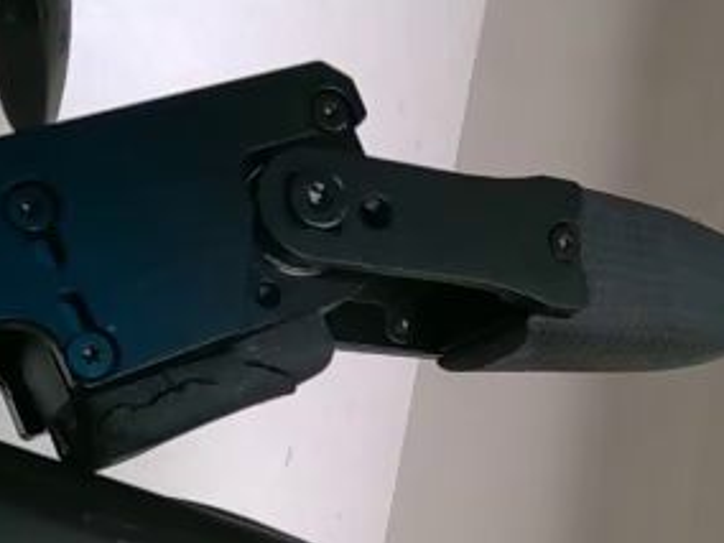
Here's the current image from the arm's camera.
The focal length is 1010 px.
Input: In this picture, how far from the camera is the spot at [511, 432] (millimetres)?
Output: ~540 millimetres
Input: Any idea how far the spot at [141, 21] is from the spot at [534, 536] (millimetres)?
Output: ~334 millimetres
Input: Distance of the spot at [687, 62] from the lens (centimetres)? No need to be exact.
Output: ~59 centimetres
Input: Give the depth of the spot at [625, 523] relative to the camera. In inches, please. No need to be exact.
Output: ~20 inches
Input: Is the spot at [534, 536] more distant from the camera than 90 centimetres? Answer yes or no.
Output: No
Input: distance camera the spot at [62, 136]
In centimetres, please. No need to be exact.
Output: ~8 centimetres
